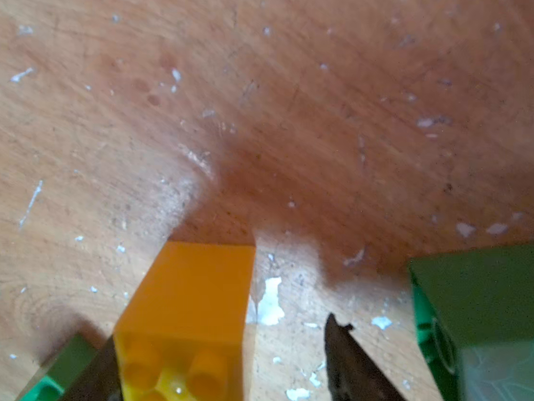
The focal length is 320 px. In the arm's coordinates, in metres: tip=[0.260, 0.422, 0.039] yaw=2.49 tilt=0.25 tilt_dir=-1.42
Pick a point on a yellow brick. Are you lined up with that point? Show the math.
Yellow brick: at (184, 359)
Where the gripper would land: (232, 347)
Gap right in the image ≈ -0.008 m
Gap up in the image ≈ 0.013 m (measured in the arm's xy plane; from this camera angle, the point appears below the landing spot)
Image right, in the arm's axes = (cos(yaw), sin(yaw)) = (cos(2.49), sin(2.49)) = (-0.795, 0.606)
Image up, in the arm's axes = (-sin(yaw), cos(yaw)) = (-0.606, -0.795)
Move = gap right × image right + gap up × image up = -0.008 × (-0.795, 0.606) + 0.013 × (-0.606, -0.795) = (-0.002, -0.015) m
Target = tip + move = (0.260, 0.422) + (-0.002, -0.015) = (0.258, 0.407) m
Distance to move = √((-0.002)² + (-0.015)²) = 0.015 m
Lined up (within 0.02 m)? 0.015 < 0.02, so yes
